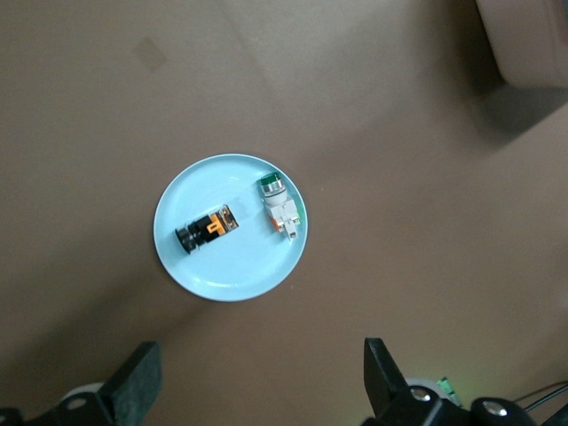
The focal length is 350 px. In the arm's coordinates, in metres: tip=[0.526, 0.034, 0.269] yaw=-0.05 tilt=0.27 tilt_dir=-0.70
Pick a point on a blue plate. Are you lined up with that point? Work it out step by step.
Blue plate: pixel (243, 264)
Spot straight below the gripper: (230, 219)
Offset right in the picture ≈ 0.013 m
Offset up in the picture ≈ -0.068 m
Picture right, in the arm's axes = (cos(yaw), sin(yaw)) = (cos(-0.05), sin(-0.05)) = (0.999, -0.050)
Picture up, in the arm's axes = (-sin(yaw), cos(yaw)) = (0.050, 0.999)
Move = offset right × picture right + offset up × picture up = 0.013 × (0.999, -0.050) + (-0.068) × (0.050, 0.999) = (0.010, -0.069) m
New position = tip + move = (0.526, 0.034) + (0.010, -0.069) = (0.536, -0.035) m
Distance to move = √(0.010² + (-0.069)²) = 0.070 m
Lined up (within 0.02 m)? 0.070 ≥ 0.02, so no
